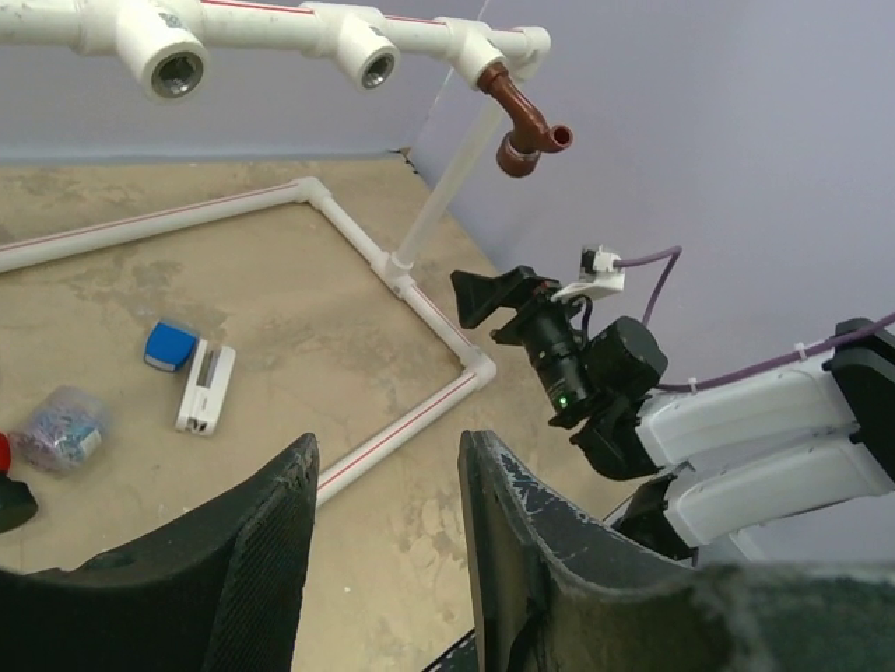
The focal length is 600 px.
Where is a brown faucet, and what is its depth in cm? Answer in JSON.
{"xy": [536, 139], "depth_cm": 49.5}
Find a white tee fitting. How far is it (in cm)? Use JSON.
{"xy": [355, 42], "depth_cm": 38.5}
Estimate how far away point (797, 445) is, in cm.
51.0
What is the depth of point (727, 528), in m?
0.561
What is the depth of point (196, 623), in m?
0.063
